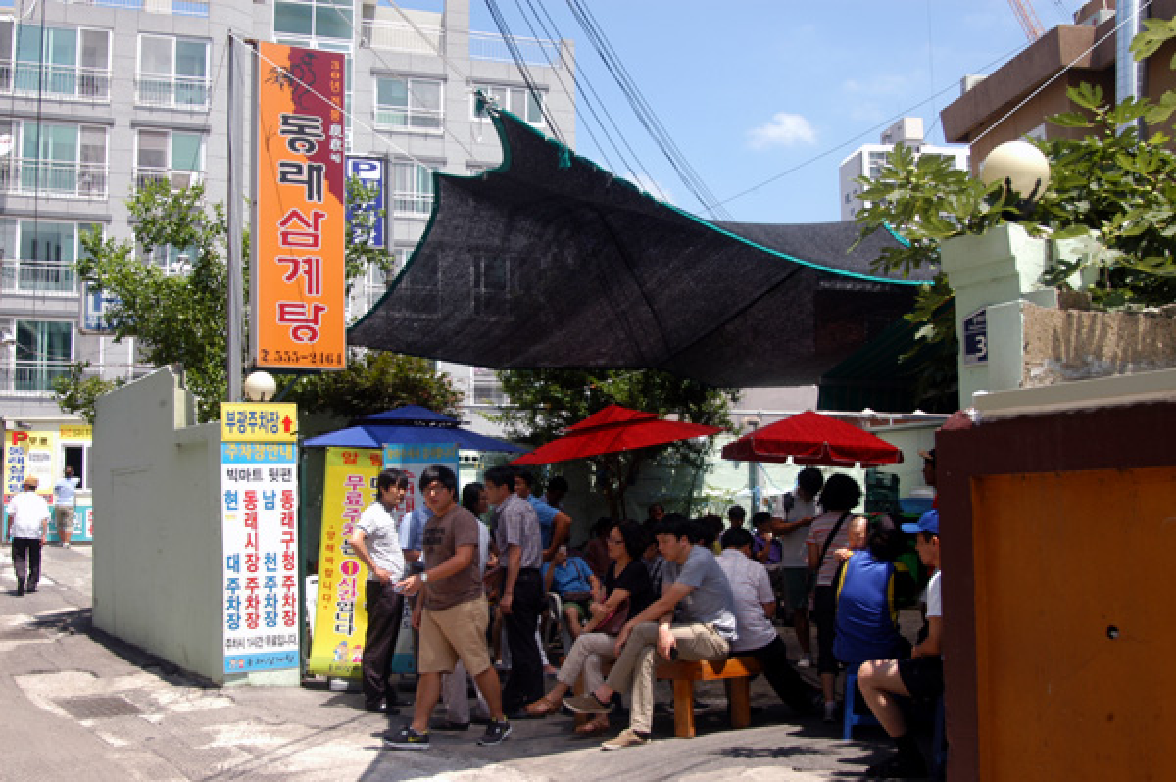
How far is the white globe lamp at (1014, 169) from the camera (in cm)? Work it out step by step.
Edge pixels: (980, 169), (1050, 169)
Real size ~ 33.7 cm
Size in pixels = 1050 - 980 = 70 px
Focal length ~ 1100 px
Depth = focal length * real size / size in pixels = 1100 * 33.7 / 70 = 529.6 cm
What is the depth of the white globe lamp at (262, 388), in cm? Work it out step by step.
Edge pixels: (243, 386), (277, 386)
Real size ~ 29.9 cm
Size in pixels = 277 - 243 = 34 px
Depth = focal length * real size / size in pixels = 1100 * 29.9 / 34 = 967.4 cm
